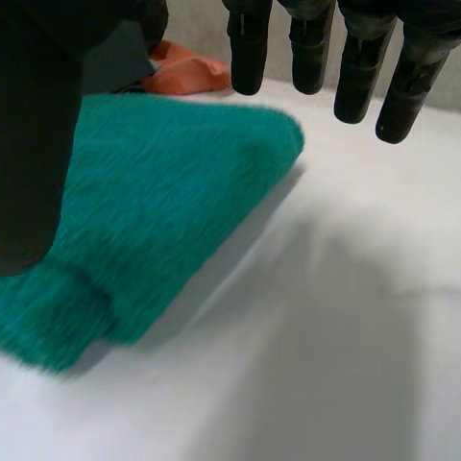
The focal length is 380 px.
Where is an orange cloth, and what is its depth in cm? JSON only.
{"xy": [184, 74], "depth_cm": 48.7}
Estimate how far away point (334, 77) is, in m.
0.654
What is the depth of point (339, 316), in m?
0.168
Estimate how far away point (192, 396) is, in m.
0.129
